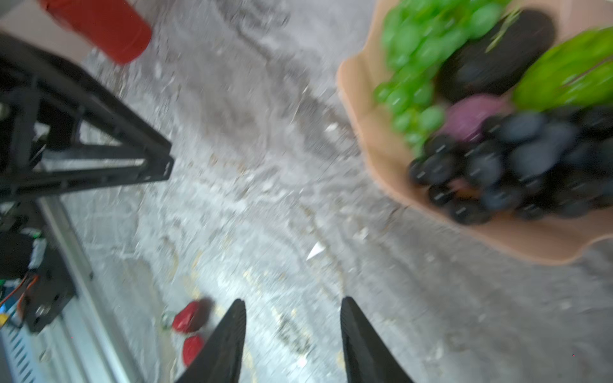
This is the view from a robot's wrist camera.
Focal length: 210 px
In this picture, the fruit bowl at column 539, row 238 is left of the gripper or right?
A. left B. right
Answer: B.
